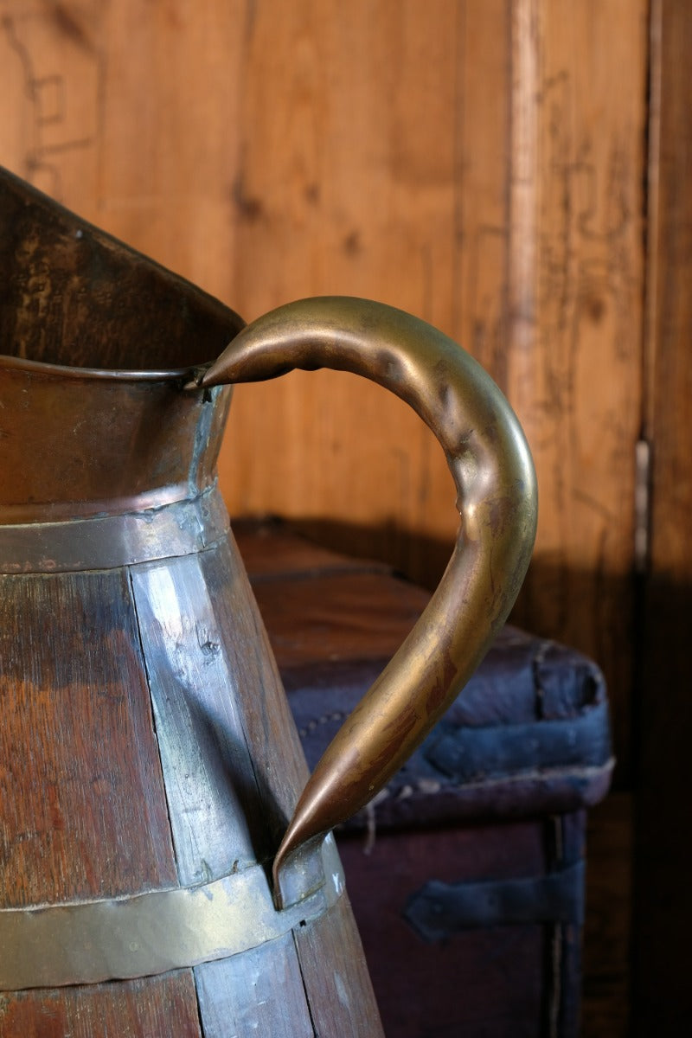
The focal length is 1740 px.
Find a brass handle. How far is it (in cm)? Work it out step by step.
Pixel: (470, 562)
Edges: (279, 899), (404, 313)
Size in the image = √((404 − 279)² + (899 − 313)²) = 599 px
True size ≈ 21.0 cm
Distance from the camera = focal length × true size ÷ size in the image = 1740 × 21.0 ÷ 599 = 61.0 cm
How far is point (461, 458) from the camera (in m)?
0.610
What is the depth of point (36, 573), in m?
0.623
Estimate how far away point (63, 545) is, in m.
0.625
